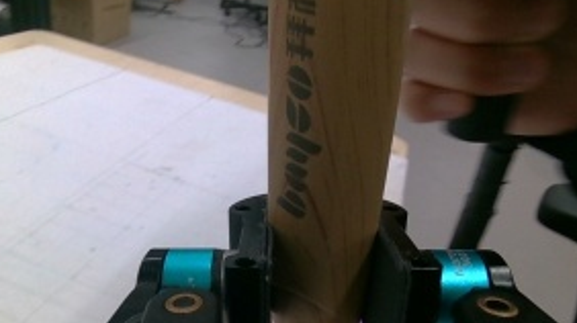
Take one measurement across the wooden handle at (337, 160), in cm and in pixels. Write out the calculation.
True span ≈ 2.2 cm
Edges: (270, 160), (386, 161)
Span in pixels = √((386 − 270)² + (161 − 160)²) = 116 px
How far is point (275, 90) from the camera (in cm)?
8.0
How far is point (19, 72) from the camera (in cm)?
49.9
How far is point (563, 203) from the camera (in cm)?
33.6
